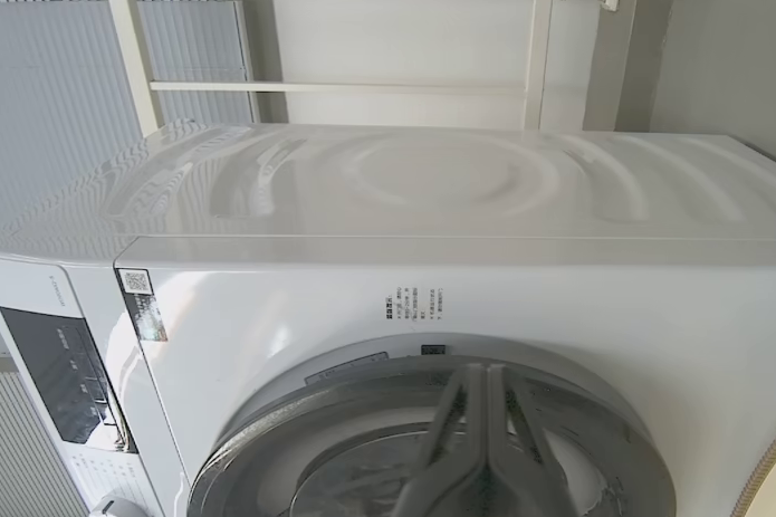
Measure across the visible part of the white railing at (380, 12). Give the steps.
Real span ≈ 76.4 cm
Endpoints: (112, 12), (549, 12)
Span in the image = 549 − 112 = 437 px
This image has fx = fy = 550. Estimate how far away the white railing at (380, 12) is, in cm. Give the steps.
Depth = focal length × real span / span in the image = 550 × 76.4 / 437 = 96.2 cm
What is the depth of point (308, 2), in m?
1.034
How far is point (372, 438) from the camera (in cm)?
46.6
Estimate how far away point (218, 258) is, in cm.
40.3
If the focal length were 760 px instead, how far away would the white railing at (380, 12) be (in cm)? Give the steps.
Depth = focal length × real span / span in the image = 760 × 76.4 / 437 = 132.9 cm
